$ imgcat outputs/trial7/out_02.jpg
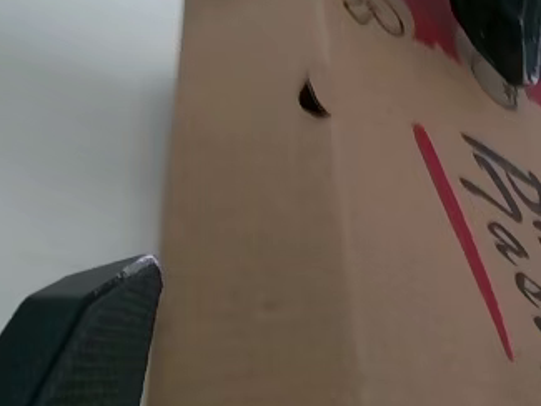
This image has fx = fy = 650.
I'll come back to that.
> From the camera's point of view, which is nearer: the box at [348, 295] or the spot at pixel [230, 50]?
the box at [348, 295]
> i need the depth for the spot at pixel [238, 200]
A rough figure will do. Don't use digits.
five inches
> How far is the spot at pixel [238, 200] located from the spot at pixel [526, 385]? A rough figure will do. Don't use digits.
three inches
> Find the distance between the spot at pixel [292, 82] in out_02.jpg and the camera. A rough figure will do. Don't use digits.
five inches
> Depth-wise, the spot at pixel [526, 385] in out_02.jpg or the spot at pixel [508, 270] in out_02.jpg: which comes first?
the spot at pixel [526, 385] in out_02.jpg
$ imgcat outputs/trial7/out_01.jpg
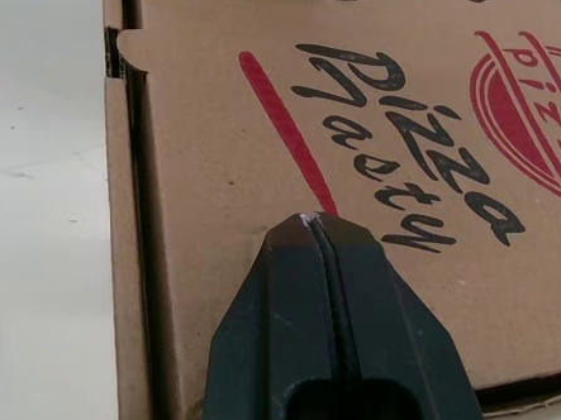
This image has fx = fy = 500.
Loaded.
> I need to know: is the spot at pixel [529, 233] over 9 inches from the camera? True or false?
false
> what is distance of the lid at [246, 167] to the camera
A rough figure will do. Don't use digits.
four inches
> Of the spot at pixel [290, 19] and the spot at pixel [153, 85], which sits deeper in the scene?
the spot at pixel [290, 19]
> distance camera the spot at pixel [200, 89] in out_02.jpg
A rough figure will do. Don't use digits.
six inches
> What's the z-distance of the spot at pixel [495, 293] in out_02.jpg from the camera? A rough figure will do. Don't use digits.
five inches
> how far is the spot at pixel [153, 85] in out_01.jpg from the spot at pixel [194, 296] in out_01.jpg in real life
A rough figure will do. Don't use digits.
two inches
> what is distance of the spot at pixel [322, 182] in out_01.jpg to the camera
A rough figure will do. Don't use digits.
five inches
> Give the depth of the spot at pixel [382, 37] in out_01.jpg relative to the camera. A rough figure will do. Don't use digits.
six inches
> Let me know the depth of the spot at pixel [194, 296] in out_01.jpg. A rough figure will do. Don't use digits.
four inches
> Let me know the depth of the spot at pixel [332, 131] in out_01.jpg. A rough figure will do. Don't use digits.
five inches
